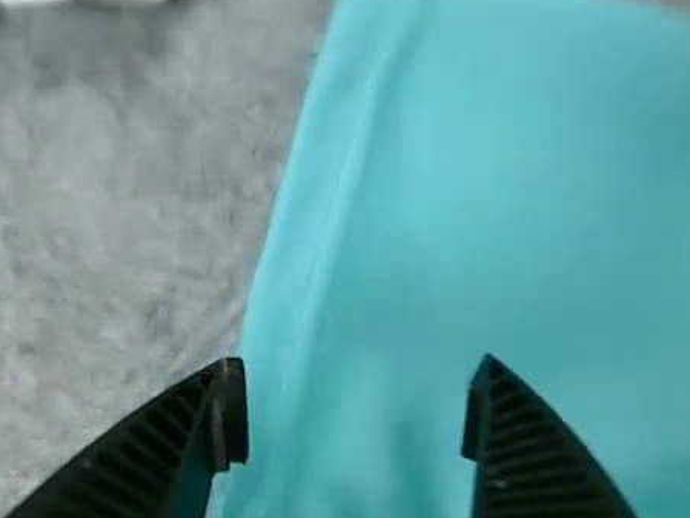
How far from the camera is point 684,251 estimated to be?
0.590 feet

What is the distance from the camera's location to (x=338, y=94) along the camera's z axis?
16.4cm

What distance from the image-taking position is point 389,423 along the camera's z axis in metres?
0.181

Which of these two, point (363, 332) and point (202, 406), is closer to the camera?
point (202, 406)

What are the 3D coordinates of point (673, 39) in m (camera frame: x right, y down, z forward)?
(0.075, -0.051, 0.170)

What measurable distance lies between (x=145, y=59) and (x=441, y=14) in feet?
0.224

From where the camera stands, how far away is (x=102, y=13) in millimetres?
154

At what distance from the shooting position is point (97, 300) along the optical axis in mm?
168

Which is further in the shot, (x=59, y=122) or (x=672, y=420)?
(x=672, y=420)

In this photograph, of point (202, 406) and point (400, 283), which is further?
point (400, 283)

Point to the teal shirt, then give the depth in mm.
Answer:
(538, 212), 174 mm

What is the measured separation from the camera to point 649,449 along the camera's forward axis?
0.616 feet

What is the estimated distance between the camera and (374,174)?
168mm

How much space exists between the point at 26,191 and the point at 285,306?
68 mm

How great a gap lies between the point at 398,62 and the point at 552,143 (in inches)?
1.63

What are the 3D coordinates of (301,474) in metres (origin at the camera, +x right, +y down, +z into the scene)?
(-0.011, 0.056, 0.181)

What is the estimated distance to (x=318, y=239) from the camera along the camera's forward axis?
0.557 ft

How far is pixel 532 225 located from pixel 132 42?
104 mm
